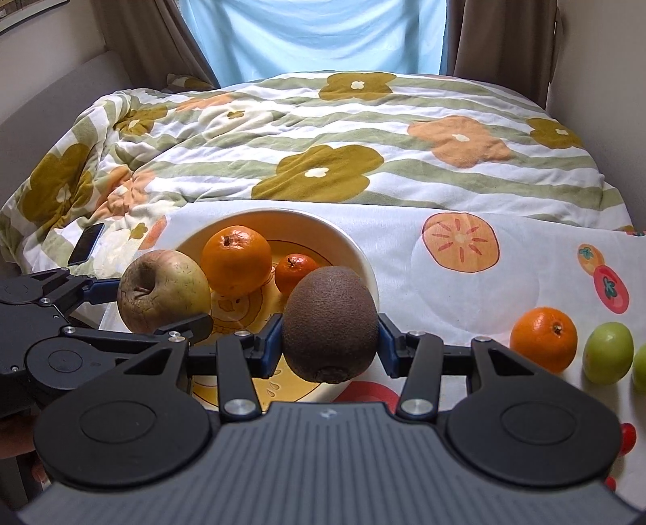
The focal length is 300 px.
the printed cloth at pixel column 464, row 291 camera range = 10 in
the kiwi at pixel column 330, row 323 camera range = 5 in
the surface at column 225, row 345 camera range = 4 in
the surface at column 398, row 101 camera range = 35 in
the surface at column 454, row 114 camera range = 32 in
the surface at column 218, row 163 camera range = 30 in
